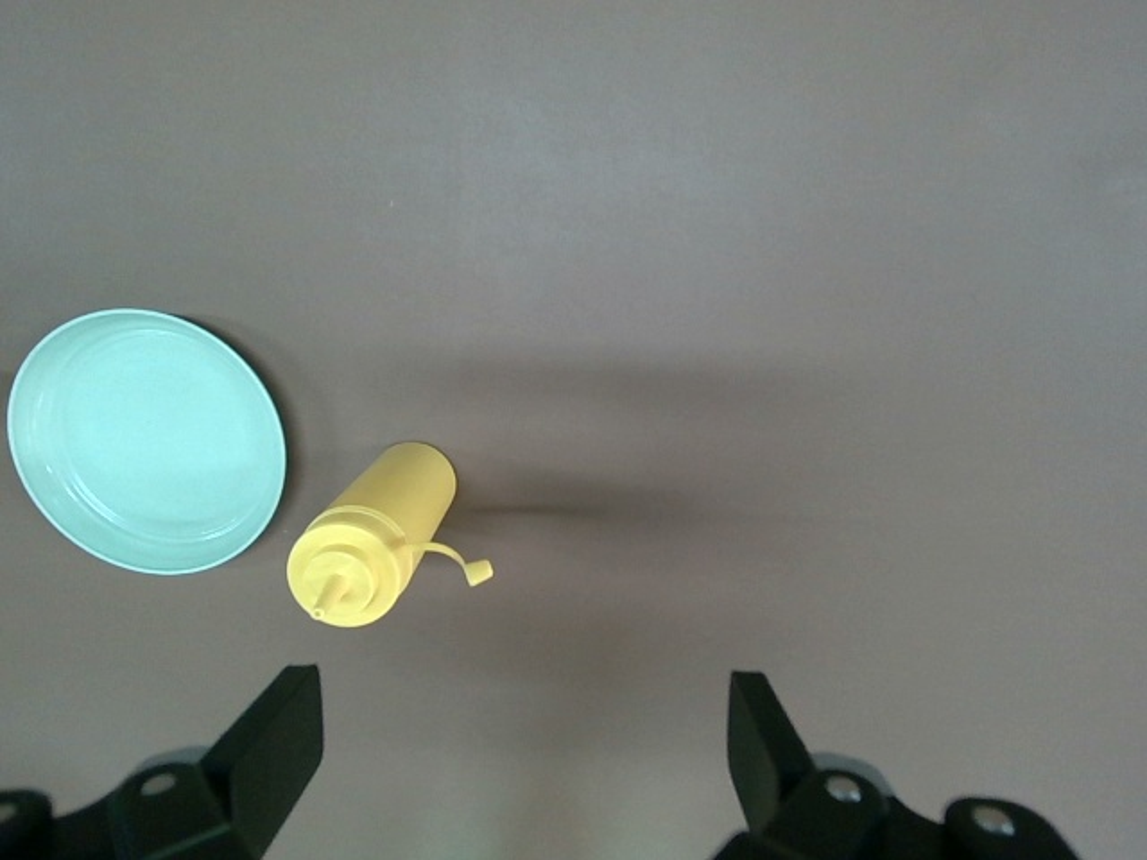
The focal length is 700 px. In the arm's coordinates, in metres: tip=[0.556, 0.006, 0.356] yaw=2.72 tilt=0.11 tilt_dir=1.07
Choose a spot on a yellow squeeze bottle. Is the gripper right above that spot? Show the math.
Yellow squeeze bottle: pixel (373, 540)
Going straight down, the gripper lands at: (562, 406)
Offset right in the picture ≈ -0.097 m
Offset up in the picture ≈ -0.040 m
Picture right, in the arm's axes = (cos(yaw), sin(yaw)) = (cos(2.72), sin(2.72)) = (-0.912, 0.409)
Picture up, in the arm's axes = (-sin(yaw), cos(yaw)) = (-0.409, -0.912)
Move = offset right × picture right + offset up × picture up = -0.097 × (-0.912, 0.409) + (-0.040) × (-0.409, -0.912) = (0.105, -0.003) m
Target = tip + move = (0.556, 0.006) + (0.105, -0.003) = (0.661, 0.003) m
Distance to move = √(0.105² + (-0.003)²) = 0.105 m
Lined up (within 0.02 m)? 0.105 ≥ 0.02, so no
